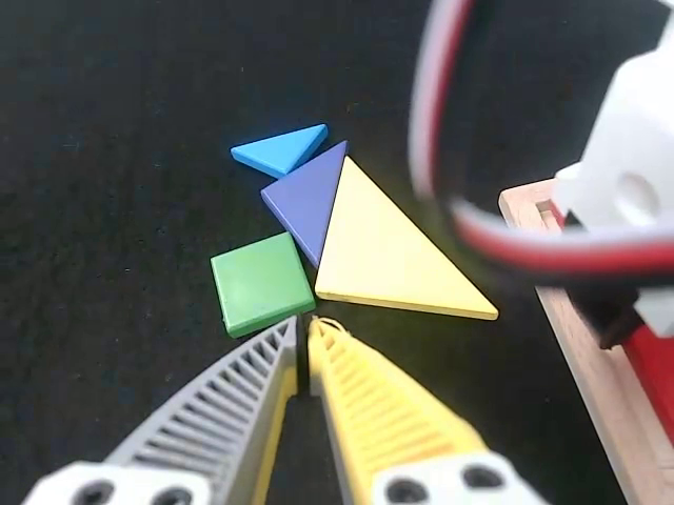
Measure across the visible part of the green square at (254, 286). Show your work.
Physical span ≈ 3.4 cm
Endpoints: (219, 299), (303, 269)
Span in the image = √((303 − 219)² + (299 − 269)²) = 89 px
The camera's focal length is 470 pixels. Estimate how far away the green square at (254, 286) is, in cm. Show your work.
Depth = focal length × physical span / span in the image = 470 × 3.4 / 89 = 18.0 cm
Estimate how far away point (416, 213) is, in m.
0.195
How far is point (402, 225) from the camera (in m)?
0.184
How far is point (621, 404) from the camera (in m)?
0.145
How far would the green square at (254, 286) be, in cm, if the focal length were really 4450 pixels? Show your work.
Depth = focal length × physical span / span in the image = 4450 × 3.4 / 89 = 170.0 cm
